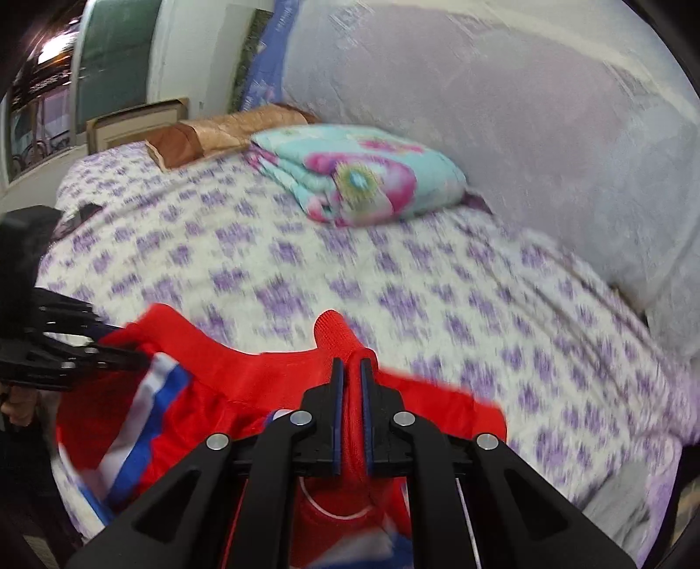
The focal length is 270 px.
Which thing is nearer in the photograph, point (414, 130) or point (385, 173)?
point (385, 173)

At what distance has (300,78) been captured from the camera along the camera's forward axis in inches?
31.83

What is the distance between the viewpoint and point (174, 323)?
185mm

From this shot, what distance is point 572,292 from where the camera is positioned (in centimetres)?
43.2

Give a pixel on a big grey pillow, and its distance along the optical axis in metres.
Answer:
(525, 131), 0.464 metres

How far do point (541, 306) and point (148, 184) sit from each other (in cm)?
91.0

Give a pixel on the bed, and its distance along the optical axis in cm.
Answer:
(306,271), 38.7 cm

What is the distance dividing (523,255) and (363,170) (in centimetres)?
40.2

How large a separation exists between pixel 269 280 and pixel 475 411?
300 millimetres

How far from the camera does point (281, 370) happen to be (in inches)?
7.23

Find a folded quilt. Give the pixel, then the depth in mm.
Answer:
[363, 175], 449 mm

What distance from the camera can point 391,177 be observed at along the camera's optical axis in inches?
19.07

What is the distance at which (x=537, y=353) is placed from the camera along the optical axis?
374 mm

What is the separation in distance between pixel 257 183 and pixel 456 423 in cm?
58.5

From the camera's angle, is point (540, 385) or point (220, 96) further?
point (220, 96)

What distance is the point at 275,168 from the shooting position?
1.835 ft

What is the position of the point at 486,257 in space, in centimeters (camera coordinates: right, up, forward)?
(29.5, 8.8, 53.0)

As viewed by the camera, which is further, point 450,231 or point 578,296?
point 450,231

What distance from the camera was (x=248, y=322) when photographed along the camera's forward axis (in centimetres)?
31.0

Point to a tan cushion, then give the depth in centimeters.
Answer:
(210,135), 58.3 centimeters

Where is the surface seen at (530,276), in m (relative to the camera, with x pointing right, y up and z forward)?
(0.388, 0.047, 0.491)
